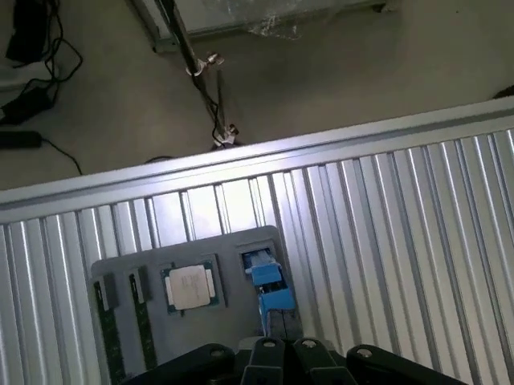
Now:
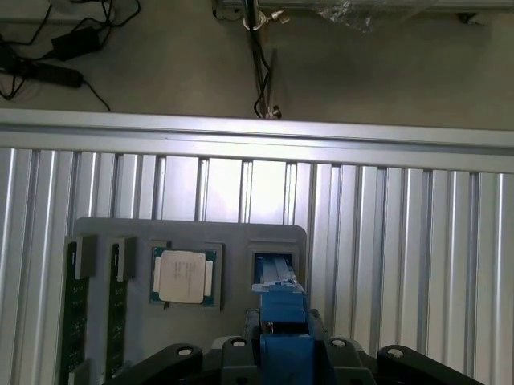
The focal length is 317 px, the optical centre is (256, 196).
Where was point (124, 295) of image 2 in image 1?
[146, 313]
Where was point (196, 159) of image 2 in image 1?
[176, 193]
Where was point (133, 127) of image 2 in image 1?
[120, 179]
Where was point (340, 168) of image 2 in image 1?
[290, 173]
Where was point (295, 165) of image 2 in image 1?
[256, 179]
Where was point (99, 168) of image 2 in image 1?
[99, 220]
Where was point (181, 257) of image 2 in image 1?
[184, 272]
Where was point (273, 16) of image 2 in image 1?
[210, 60]
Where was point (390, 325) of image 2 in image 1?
[357, 282]
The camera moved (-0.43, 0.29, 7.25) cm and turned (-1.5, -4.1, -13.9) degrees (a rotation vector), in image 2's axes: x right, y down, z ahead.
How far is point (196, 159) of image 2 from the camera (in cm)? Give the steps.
Match in image 1: (176, 193)
Lens distortion: small
Without the rotation = (176, 193) rotated by (1.5, 4.1, 13.9) degrees = (203, 169)
Shift in y = 169 - 159 = 10 px
Pixels from centre = 169 - 196 = -27 px
Depth = (focal length × move down - pixels from centre × move ahead) / shift = (317 × 0.29 - (-27) × 7.25) / 10 = (91.93 - (-195.75)) / 10 = 287.68 / 10 = 28.8 cm
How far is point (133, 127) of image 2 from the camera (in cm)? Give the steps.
Match in image 1: (120, 179)
Lens distortion: small
Without the rotation = (120, 179) rotated by (1.5, 4.1, 13.9) degrees = (154, 143)
Shift in x = 154 - 133 = 21 px
Pixels from centre = 154 - 256 = -102 px
Depth = (focal length × move right - pixels from centre × move ahead) / shift = (317 × (-0.43) - (-102) × 7.25) / 21 = (-136.31 - (-739.5)) / 21 = 603.19 / 21 = 28.7 cm
